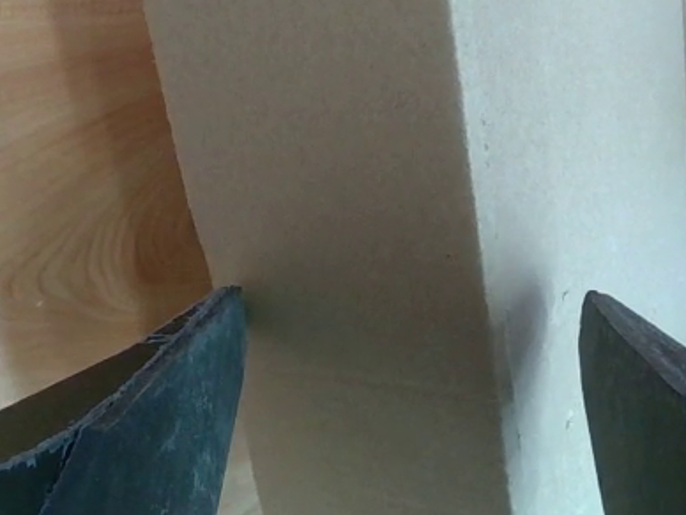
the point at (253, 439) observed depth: 17 cm
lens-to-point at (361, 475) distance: 16 cm
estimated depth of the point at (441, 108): 12 cm
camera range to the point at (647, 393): 10 cm
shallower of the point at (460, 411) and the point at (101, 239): The point at (460, 411)
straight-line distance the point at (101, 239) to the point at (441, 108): 11 cm
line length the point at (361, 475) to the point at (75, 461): 9 cm
